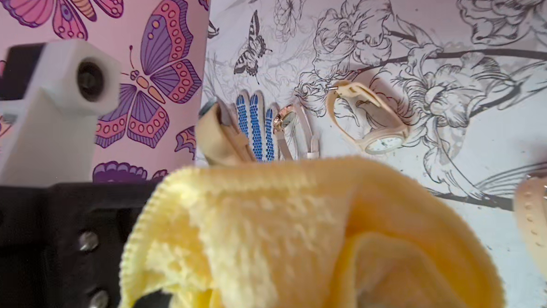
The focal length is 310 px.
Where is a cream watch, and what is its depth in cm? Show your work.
Pixel: (387, 138)
Endpoints: (334, 86), (393, 149)
Size in the image = √((393 − 334)² + (149 − 86)²) = 86 px
Actual size ≈ 7.0 cm
Depth = focal length × actual size ÷ size in the image = 310 × 7.0 ÷ 86 = 25.2 cm
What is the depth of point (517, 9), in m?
0.192
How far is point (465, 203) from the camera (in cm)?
21.5
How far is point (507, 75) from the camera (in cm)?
19.6
